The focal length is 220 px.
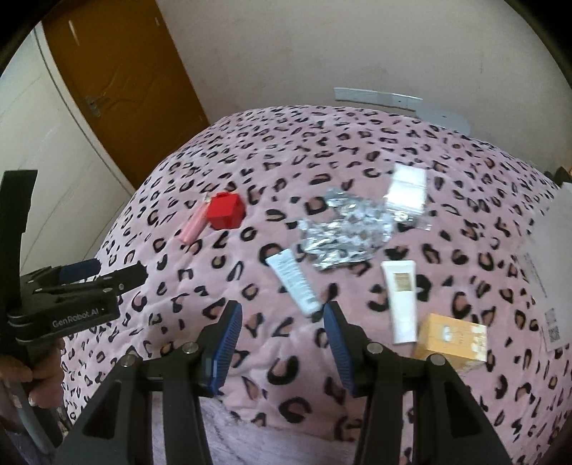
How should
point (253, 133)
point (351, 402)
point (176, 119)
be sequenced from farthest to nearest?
1. point (176, 119)
2. point (253, 133)
3. point (351, 402)

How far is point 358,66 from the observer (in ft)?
2.70

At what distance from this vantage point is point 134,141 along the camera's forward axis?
1166mm

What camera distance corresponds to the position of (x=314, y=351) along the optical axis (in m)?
0.23

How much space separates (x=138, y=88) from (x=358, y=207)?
169.3 cm

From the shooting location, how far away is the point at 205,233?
36.9 cm

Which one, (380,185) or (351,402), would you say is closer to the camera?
(351,402)

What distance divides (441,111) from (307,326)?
3.617ft

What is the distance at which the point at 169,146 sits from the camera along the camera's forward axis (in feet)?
4.72

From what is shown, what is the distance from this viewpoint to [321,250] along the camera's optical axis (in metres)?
0.27

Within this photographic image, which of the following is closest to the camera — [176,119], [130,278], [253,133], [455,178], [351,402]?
[130,278]

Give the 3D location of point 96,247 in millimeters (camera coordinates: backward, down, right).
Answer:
(-855, 1, -977)

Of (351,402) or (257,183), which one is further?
(257,183)

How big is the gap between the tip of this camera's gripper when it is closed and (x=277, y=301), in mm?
148

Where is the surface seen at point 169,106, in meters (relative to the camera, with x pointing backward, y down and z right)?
(-1.275, -1.086, -0.866)

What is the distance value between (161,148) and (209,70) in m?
0.71

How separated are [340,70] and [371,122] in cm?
77.3

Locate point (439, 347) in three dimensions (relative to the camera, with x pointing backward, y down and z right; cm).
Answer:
(-15.4, 9.6, 15.1)

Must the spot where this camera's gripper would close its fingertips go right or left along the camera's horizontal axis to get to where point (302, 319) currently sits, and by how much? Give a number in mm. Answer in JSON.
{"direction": "right", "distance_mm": 25}

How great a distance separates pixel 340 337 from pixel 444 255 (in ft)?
0.85

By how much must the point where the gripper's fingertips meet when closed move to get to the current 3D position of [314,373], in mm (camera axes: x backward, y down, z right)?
(-85, 104, 36)

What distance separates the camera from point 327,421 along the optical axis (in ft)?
0.60

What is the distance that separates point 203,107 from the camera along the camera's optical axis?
1539 millimetres

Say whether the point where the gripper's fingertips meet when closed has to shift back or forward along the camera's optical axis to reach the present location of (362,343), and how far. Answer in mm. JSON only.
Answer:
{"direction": "back", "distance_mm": 50}

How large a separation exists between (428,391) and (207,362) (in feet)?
0.27

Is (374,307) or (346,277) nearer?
(374,307)

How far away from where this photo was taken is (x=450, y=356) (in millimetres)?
147
